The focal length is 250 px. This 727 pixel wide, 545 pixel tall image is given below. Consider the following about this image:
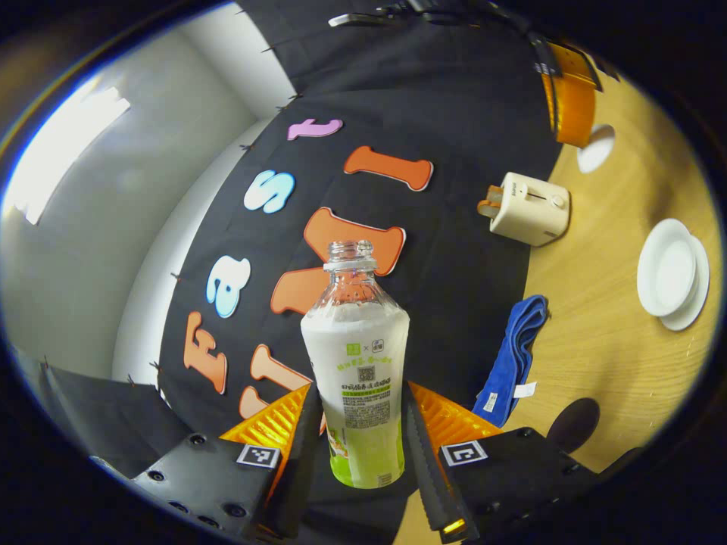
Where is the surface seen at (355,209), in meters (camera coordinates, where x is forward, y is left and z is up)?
(0.649, 0.022, 0.201)

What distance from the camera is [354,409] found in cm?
10.4

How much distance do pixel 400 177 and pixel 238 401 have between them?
0.926 meters

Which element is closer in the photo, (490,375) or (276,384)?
(490,375)

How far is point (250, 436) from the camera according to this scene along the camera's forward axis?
7.2cm

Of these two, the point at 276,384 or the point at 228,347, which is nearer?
the point at 276,384

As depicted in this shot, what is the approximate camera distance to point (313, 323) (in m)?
0.106

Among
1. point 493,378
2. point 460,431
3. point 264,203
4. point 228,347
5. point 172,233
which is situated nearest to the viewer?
point 460,431

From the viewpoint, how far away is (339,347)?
3.95 inches

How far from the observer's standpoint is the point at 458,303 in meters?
0.515

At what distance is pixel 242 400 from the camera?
0.562 meters

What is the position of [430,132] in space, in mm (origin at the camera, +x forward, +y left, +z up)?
(677, -236, 555)

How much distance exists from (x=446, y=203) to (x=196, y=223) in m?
1.255

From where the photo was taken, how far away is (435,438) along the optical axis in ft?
0.247

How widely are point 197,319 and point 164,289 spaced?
49.5 cm

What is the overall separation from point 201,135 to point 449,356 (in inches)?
86.71

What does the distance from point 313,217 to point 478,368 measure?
2.057 feet

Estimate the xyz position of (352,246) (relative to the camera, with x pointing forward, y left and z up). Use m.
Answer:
(0.115, 0.005, 0.014)

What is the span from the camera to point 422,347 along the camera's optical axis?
49.3cm

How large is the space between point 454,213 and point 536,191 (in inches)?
9.72

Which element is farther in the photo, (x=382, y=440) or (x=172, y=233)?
(x=172, y=233)

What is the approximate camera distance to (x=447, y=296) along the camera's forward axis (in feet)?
1.720

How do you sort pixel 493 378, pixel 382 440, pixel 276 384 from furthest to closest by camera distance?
pixel 276 384, pixel 493 378, pixel 382 440
